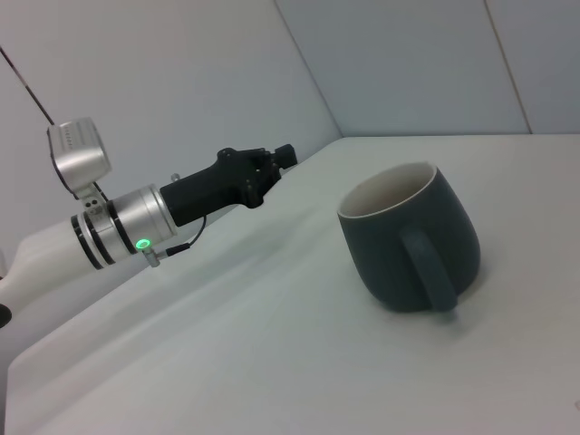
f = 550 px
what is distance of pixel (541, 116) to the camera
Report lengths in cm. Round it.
57
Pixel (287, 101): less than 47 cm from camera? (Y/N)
N
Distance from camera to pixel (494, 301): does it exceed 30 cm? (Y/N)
Y
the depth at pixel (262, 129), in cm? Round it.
92
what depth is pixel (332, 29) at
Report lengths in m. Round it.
0.80
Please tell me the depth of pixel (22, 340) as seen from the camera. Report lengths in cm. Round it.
79
